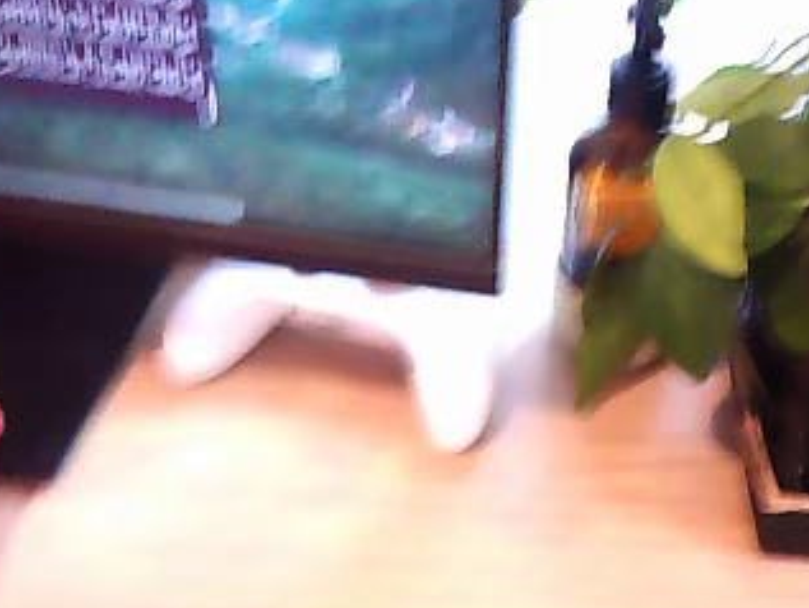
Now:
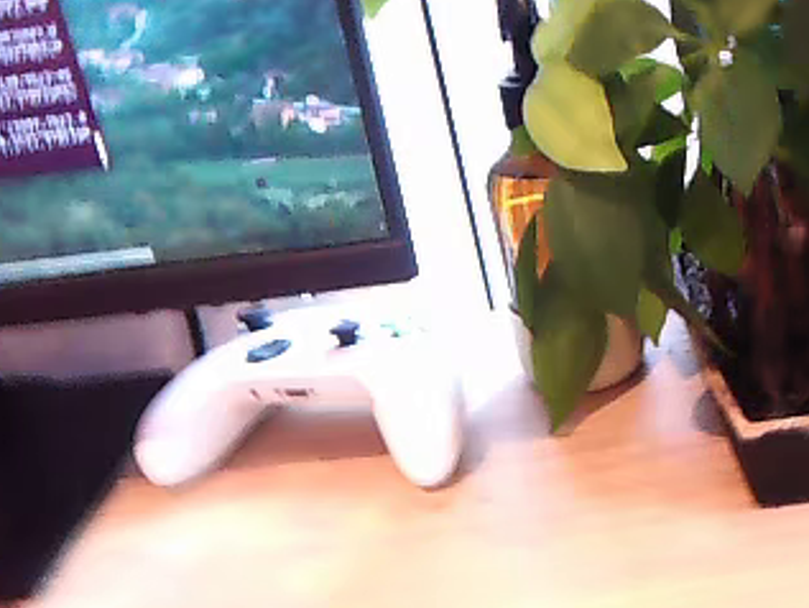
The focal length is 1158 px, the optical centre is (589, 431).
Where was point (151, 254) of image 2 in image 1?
[240, 209]
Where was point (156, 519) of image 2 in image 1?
[173, 415]
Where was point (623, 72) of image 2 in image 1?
[767, 182]
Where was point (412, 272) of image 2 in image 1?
[497, 288]
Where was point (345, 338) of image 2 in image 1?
hidden
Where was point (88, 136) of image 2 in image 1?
[200, 87]
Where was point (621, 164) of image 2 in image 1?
[742, 267]
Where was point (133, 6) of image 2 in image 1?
out of view
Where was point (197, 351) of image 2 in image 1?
hidden
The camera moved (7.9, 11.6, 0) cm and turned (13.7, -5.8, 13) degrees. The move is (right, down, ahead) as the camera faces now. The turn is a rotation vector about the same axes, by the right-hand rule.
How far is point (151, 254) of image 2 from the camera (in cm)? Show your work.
In image 1: (240, 209)
Lens distortion: small
With the camera's turn undone = (240, 209) rotated by (-13.7, 5.8, -13) degrees = (358, 557)
Parallax in y = 557 - 254 = 303 px
Pixels from centre = 557 - 431 = 126 px
Depth = (focal length × move down - pixels from centre × move ahead) / parallax = (1158 × 11.6 - 126 × 0) / 303 = (13432.8 - 0) / 303 = 13432.8 / 303 = 44.3 cm
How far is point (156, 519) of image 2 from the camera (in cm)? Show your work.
In image 1: (173, 415)
Lens distortion: small
With the camera's turn undone = (173, 415) rotated by (-13.7, 5.8, -13) degrees = (327, 773)
Parallax in y = 773 - 519 = 254 px
Pixels from centre = 773 - 431 = 342 px
Depth = (focal length × move down - pixels from centre × move ahead) / parallax = (1158 × 11.6 - 342 × 0) / 254 = (13432.8 - 0) / 254 = 13432.8 / 254 = 52.9 cm
